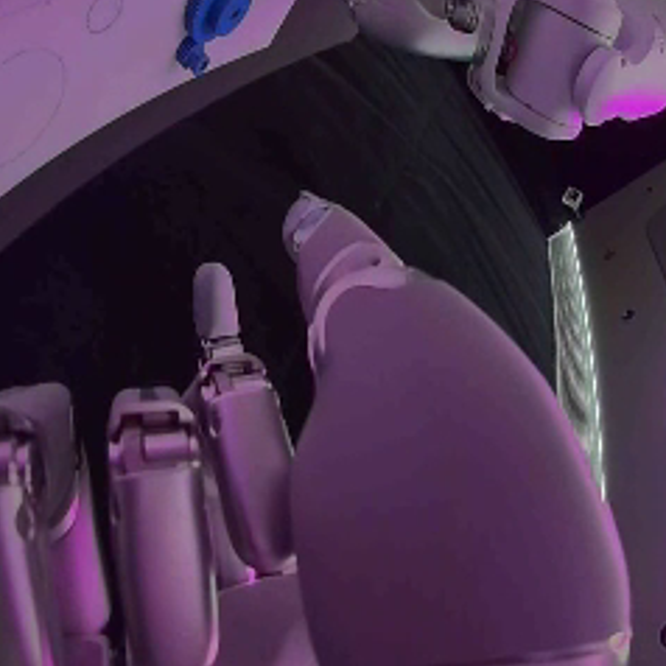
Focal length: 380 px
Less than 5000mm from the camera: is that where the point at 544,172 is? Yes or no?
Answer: yes
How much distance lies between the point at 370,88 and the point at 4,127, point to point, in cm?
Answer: 131.0cm
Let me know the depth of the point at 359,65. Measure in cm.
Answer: 123.6cm
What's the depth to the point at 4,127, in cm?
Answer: 14.2cm
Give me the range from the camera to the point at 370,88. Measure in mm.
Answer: 1255mm
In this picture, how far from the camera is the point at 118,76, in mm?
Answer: 208mm
